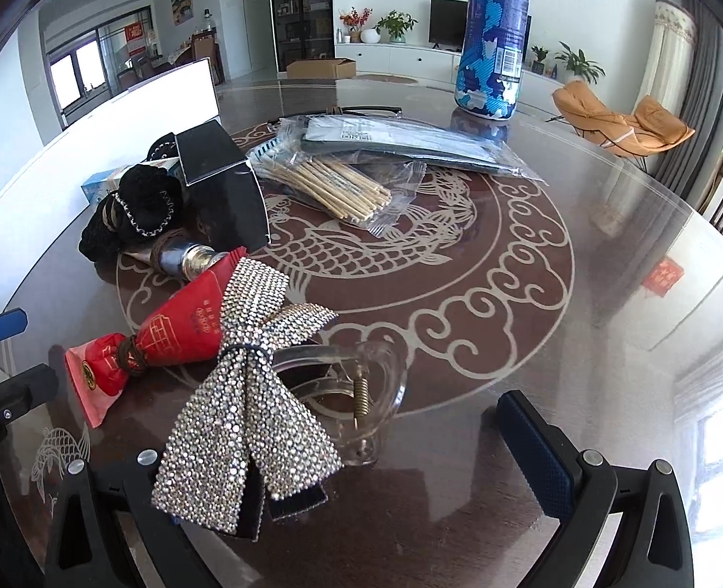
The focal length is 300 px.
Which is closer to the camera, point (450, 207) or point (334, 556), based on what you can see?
point (334, 556)

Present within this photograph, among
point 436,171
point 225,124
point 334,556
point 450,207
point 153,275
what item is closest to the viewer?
point 334,556

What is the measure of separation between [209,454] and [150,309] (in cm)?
13.4

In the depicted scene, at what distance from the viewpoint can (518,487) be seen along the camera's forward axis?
0.092m

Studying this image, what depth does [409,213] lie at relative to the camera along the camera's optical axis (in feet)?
0.652

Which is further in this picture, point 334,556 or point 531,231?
point 531,231

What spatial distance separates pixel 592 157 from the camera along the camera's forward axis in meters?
0.308

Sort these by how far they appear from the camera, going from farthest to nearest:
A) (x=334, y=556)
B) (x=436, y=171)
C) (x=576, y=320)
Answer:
(x=436, y=171) > (x=576, y=320) > (x=334, y=556)

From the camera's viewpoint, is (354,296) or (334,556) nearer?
(334,556)

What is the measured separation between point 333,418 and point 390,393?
0.086 ft

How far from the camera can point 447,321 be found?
0.144 meters

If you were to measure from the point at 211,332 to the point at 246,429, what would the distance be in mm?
67

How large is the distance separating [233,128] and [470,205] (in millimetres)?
326

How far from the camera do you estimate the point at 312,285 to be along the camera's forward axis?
0.160 metres

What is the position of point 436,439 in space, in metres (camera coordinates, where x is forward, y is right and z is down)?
(0.109, 0.031, 0.059)

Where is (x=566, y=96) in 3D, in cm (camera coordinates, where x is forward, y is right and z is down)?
(136.0, 140.4, -138.4)

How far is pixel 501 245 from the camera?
0.180m

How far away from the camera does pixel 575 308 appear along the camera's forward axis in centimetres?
14.7

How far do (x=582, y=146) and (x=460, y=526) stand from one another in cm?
51.0

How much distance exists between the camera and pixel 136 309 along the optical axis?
0.152 m

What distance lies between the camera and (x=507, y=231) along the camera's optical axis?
188 millimetres

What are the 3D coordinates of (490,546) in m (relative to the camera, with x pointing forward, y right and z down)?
(0.078, 0.050, 0.099)

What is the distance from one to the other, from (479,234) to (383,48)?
140.40 inches
